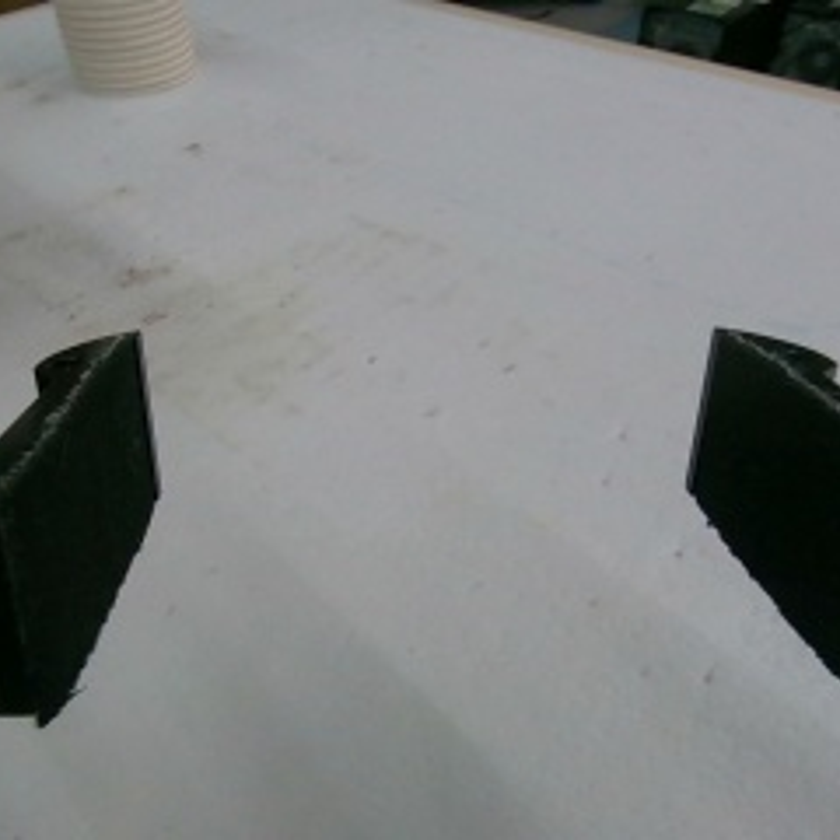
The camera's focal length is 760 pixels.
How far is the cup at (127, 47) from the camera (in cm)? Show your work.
True size ~ 6.7 cm
Edges: (68, 47), (190, 47)
Size in the image = 190 - 68 = 122 px
Distance = focal length * true size / size in the image = 760 * 6.7 / 122 = 41.7 cm
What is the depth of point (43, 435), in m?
0.079
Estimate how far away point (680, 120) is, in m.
0.375
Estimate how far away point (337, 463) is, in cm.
21.8
